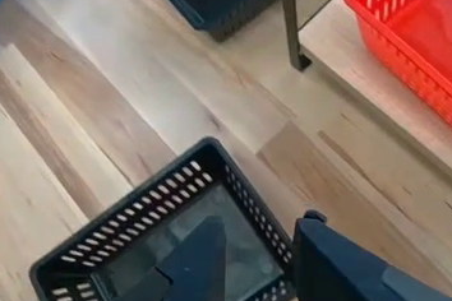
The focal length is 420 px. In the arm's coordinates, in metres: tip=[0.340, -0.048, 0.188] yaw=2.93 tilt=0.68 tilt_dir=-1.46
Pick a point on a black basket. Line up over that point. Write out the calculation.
Black basket: at (152, 250)
Spot straight below the gripper: (304, 262)
Offset right in the picture ≈ -0.113 m
Offset up in the picture ≈ 0.009 m
Picture right, in the arm's axes = (cos(yaw), sin(yaw)) = (cos(2.93), sin(2.93)) = (-0.978, 0.210)
Picture up, in the arm's axes = (-sin(yaw), cos(yaw)) = (-0.210, -0.978)
Move = offset right · picture right + offset up · picture up = -0.113 · (-0.978, 0.210) + 0.009 · (-0.210, -0.978) = (0.109, -0.033) m
New position = tip + move = (0.340, -0.048) + (0.109, -0.033) = (0.449, -0.081) m
Length of the move = √(0.109² + (-0.033)²) = 0.114 m
Lined up before the move (within 0.02 m)? 0.114 ≥ 0.02, so no
